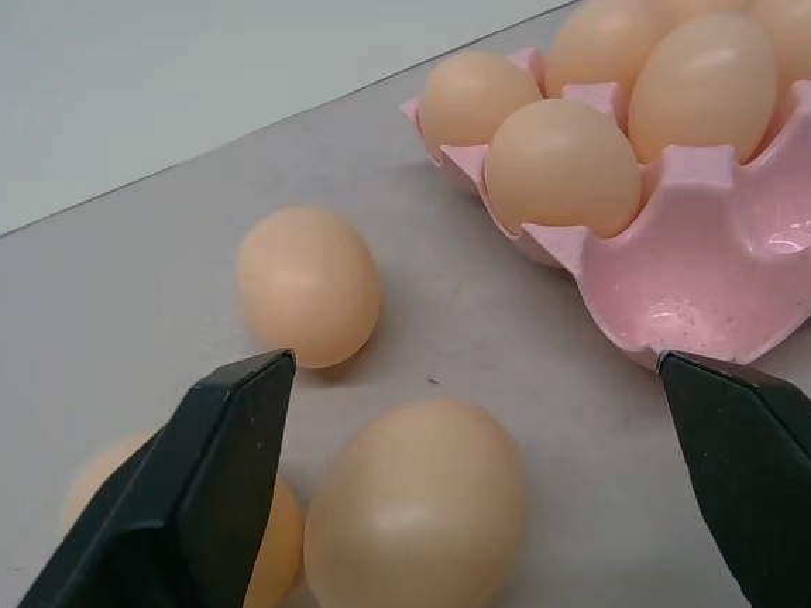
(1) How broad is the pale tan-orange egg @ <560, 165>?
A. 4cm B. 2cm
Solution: A
